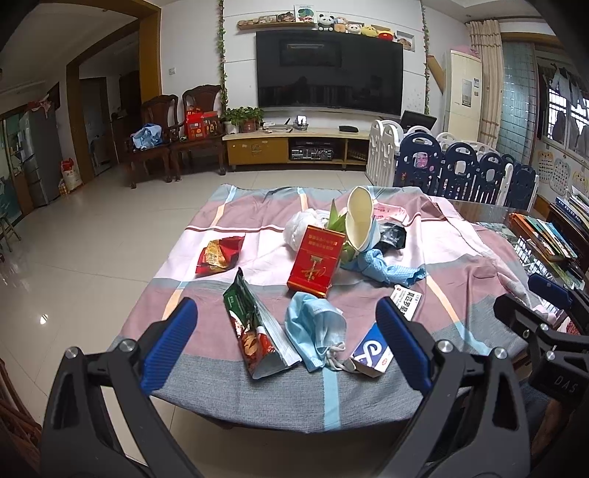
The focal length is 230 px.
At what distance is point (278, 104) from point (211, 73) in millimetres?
929

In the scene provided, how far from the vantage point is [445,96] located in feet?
6.024

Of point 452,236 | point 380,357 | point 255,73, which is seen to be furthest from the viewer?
point 255,73

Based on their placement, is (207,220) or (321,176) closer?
(207,220)

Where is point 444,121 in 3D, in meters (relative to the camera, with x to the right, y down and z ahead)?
(1.910, -1.386, 1.962)

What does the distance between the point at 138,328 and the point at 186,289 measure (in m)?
0.097

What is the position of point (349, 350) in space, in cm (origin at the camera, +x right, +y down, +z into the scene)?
(7.4, 13.2, 23.3)

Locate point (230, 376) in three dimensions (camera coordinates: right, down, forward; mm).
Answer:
(-60, 152, 207)

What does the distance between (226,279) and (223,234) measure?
13.6 centimetres

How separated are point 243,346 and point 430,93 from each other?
10.545 ft

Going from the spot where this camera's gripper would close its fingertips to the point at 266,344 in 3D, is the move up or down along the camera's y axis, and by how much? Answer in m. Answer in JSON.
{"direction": "down", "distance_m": 0.067}

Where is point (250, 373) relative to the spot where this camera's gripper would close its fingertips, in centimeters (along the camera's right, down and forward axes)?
(-3.8, 11.2, 8.0)

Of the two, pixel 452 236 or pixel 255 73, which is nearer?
pixel 452 236

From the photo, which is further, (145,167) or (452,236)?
(145,167)

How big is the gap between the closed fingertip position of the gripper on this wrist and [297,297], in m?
0.119

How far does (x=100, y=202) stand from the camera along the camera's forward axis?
1979 mm

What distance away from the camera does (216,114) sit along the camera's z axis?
7.040ft

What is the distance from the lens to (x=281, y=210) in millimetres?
511

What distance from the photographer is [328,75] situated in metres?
2.010

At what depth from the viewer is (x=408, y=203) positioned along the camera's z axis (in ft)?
1.732

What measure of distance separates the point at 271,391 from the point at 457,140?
2786 millimetres

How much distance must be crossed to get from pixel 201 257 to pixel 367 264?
25.9 cm

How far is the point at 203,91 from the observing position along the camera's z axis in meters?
2.124

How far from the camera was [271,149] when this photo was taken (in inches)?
83.33

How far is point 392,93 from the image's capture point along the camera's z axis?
2039 millimetres

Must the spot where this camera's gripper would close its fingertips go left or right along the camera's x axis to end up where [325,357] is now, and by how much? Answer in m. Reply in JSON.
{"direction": "right", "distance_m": 0.042}

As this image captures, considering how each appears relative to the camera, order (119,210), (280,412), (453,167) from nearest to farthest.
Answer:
(280,412) → (453,167) → (119,210)
